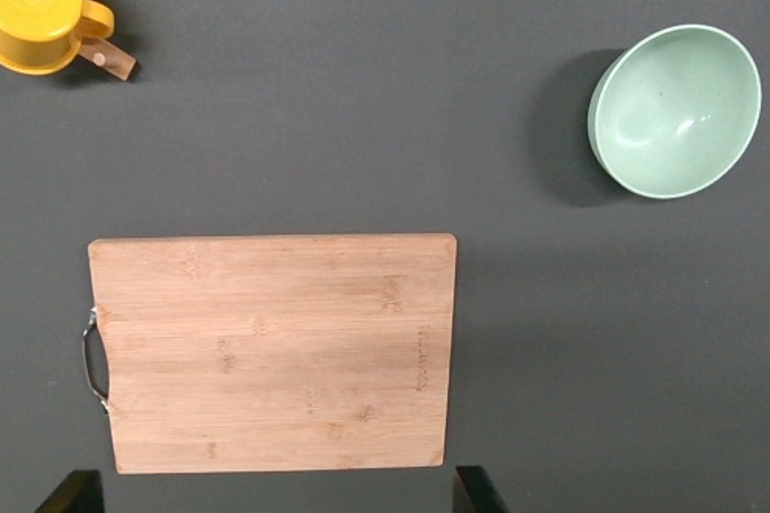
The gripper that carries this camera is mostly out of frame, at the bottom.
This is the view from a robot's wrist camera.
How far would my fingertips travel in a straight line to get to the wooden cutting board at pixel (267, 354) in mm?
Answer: 405 mm away.
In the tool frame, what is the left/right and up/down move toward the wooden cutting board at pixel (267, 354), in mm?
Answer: Shift 38 mm to the left and 44 mm down.
